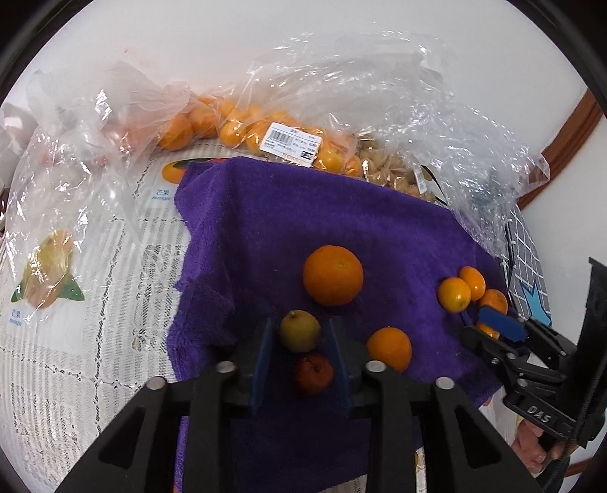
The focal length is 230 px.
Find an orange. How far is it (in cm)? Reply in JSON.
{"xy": [334, 276], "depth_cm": 13.9}
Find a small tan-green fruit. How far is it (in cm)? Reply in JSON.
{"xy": [300, 329], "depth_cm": 11.4}
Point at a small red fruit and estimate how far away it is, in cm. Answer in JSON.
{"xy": [313, 370], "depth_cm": 11.3}
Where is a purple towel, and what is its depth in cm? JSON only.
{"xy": [256, 218], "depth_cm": 16.9}
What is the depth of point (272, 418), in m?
0.107
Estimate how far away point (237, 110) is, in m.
0.210
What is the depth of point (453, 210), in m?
0.237
